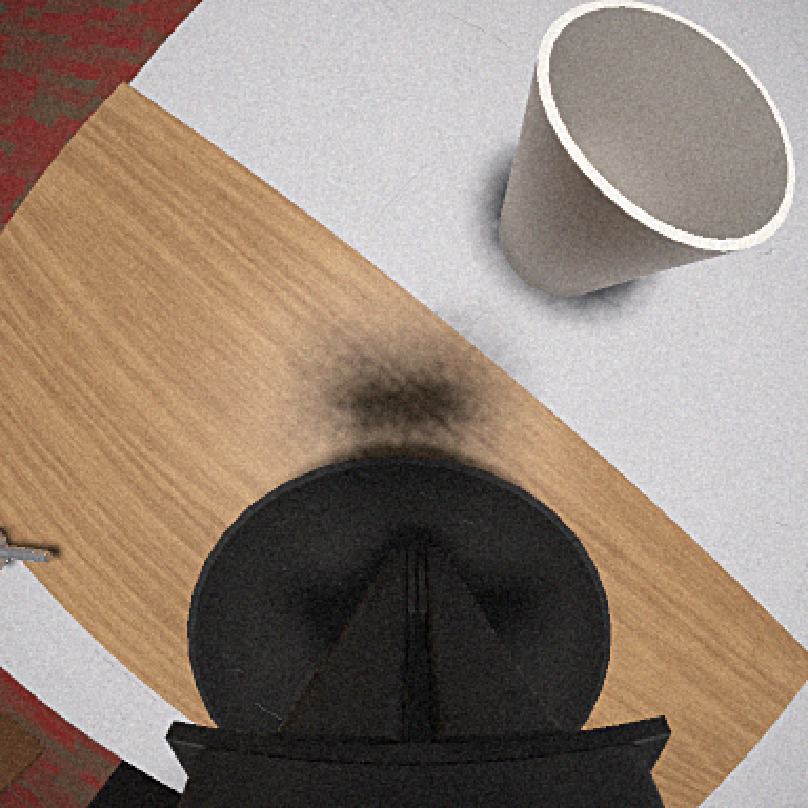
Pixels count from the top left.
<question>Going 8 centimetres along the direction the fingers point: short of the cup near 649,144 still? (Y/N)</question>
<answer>N.</answer>
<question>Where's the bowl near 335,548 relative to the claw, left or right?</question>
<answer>left</answer>
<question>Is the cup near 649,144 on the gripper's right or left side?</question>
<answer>right</answer>
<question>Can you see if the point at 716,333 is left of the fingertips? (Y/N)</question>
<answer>N.</answer>
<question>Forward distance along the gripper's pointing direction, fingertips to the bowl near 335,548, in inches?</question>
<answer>1.3</answer>
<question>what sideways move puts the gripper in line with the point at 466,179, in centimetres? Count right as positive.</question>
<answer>2.4</answer>
